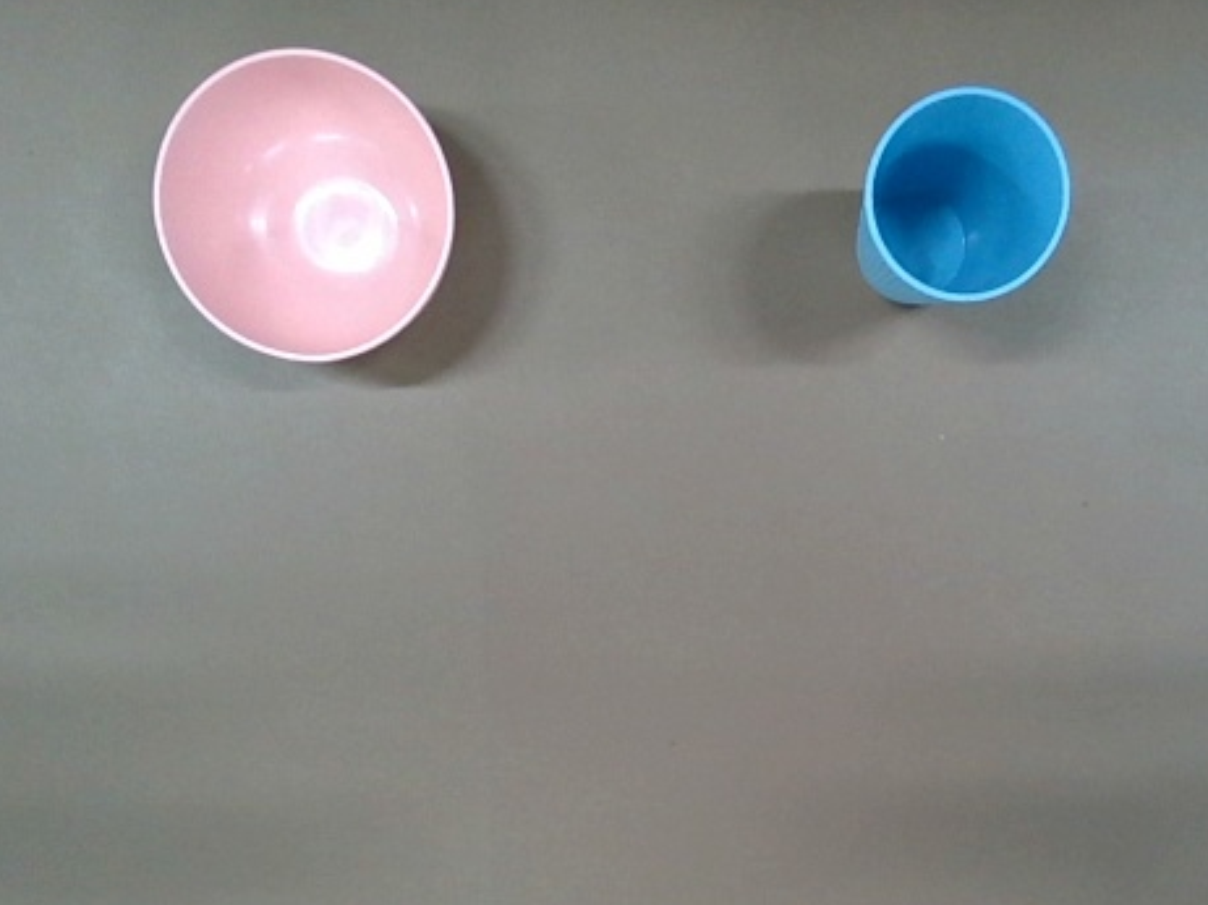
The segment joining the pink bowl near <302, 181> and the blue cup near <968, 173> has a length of 31.8 centimeters.
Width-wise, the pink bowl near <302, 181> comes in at 13.1 centimeters.
